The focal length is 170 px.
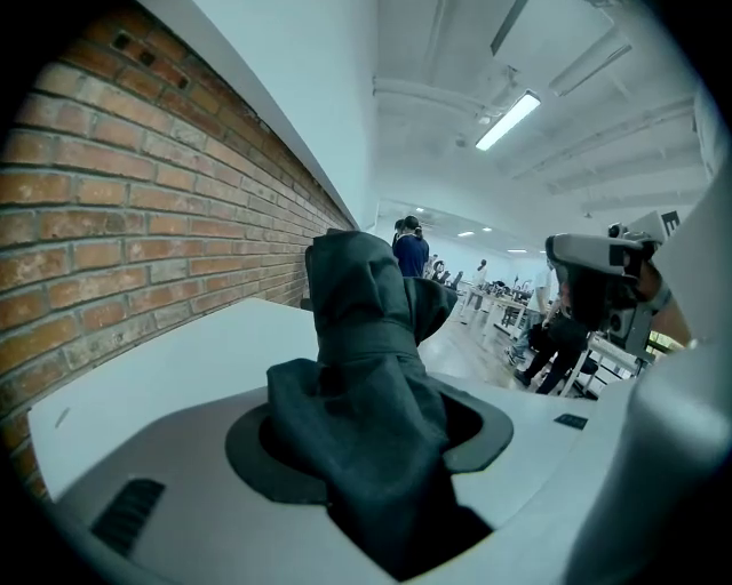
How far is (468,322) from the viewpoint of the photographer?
11.565 ft

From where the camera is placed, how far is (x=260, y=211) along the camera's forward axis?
23.64 inches

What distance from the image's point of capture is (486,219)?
9.241 feet

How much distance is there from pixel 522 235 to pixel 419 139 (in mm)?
2839

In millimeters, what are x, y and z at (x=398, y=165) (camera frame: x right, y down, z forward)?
(556, -2198, 2578)

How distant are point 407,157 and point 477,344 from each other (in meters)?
3.41

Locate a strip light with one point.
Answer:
(509, 120)

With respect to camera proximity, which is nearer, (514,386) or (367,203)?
(514,386)

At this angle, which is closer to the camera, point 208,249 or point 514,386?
point 208,249

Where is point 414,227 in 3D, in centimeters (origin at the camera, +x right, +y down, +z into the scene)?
(51.0, -67.8, 173.6)

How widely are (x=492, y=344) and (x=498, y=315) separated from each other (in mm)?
1753

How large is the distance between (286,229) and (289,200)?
151mm

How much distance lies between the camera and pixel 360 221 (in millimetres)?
2512

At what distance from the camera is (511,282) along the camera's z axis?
450.5cm

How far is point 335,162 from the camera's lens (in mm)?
921

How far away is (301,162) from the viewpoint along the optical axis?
30.29 inches

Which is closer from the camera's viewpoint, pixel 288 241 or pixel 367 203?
pixel 288 241

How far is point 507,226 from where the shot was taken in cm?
282.0
